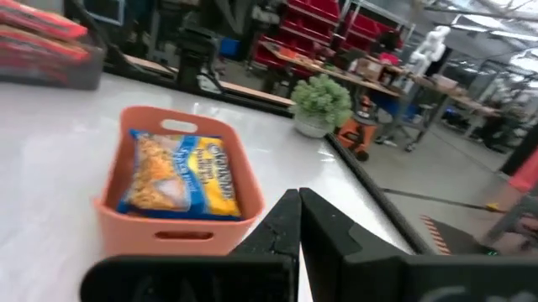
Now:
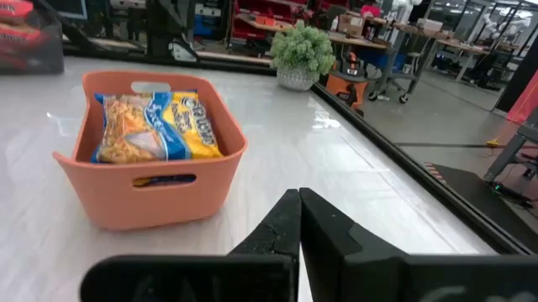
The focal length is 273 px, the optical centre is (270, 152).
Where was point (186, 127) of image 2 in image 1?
[208, 176]
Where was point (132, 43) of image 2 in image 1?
[163, 64]
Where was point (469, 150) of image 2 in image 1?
[468, 210]
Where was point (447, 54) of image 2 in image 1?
[458, 110]
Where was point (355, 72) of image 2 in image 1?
[366, 115]
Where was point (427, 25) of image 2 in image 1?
[441, 81]
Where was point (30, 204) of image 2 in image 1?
[53, 229]
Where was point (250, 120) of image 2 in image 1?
[264, 164]
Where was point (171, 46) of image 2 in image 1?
[198, 76]
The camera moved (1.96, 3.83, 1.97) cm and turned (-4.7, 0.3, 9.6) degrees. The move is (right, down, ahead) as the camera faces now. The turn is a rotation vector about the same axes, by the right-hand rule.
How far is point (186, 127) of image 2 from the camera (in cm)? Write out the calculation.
Same point in image 1: (208, 176)
Lens distortion: small
Without the rotation = (208, 176) rotated by (4.7, -0.3, -9.6) degrees = (210, 164)
Parallax in y = 164 − 127 = 37 px
Pixels from centre = 164 − 152 = 12 px
Depth = (focal length × move down − pixels from centre × move ahead) ÷ parallax = (273 × 3.83 − 12 × 1.97) ÷ 37 = (1045.59 − 23.64) ÷ 37 = 1021.95 ÷ 37 = 27.6 cm
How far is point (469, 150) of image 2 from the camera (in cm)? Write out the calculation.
Same point in image 1: (468, 210)
Lens distortion: small
Without the rotation = (468, 210) rotated by (4.7, -0.3, -9.6) degrees = (469, 154)
Parallax in y = 154 − 150 = 4 px, too small to triangulate
Depth ≈ 273.0 cm
